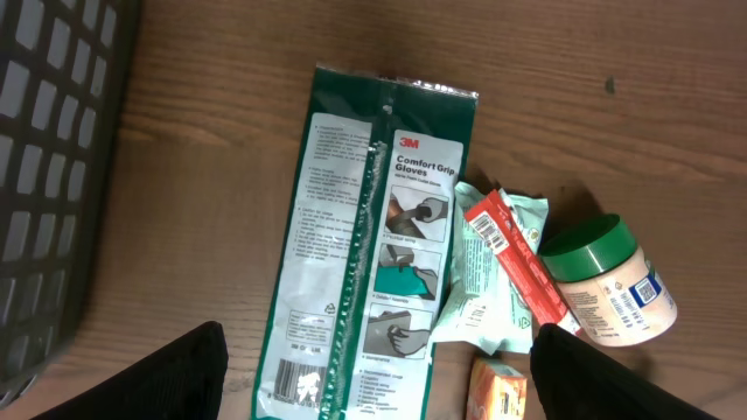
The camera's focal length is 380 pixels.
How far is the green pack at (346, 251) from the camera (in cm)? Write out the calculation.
True size ≈ 13.3 cm
Endpoints: (285, 241), (449, 268)
Apparent size = √((449 - 285)² + (268 - 241)²) = 166 px
Depth = focal length · true size / apparent size = 380 · 13.3 / 166 = 30.4 cm
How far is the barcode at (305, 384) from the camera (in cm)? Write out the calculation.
True size ≈ 3.5 cm
Endpoints: (276, 379), (321, 387)
Apparent size = √((321 - 276)² + (387 - 379)²) = 46 px
Depth = focal length · true size / apparent size = 380 · 3.5 / 46 = 28.9 cm
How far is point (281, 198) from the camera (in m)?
0.31
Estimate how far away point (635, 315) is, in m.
0.26
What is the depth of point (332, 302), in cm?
29.5
